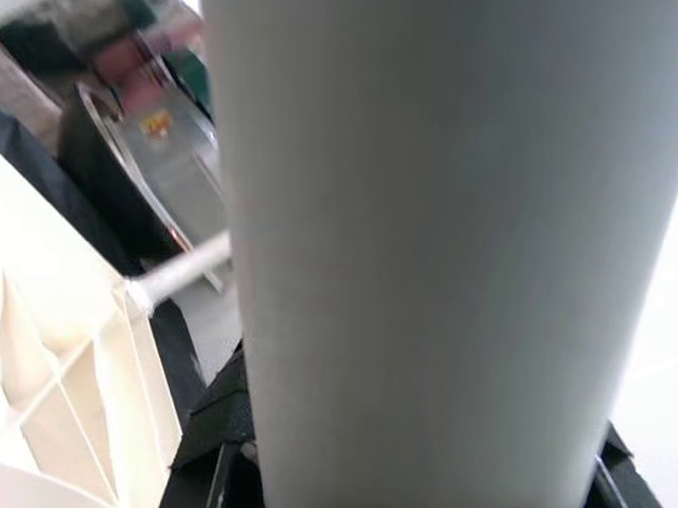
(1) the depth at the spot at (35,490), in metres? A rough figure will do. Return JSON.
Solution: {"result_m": 0.26}
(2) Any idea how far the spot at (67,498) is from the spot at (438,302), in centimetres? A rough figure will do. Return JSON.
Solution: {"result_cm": 31}
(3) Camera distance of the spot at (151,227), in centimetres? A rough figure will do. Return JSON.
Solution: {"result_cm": 76}
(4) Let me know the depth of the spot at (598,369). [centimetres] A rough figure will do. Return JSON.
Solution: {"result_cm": 5}
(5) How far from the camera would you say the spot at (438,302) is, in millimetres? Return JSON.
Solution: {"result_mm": 40}
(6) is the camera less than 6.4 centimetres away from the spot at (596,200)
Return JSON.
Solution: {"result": true}
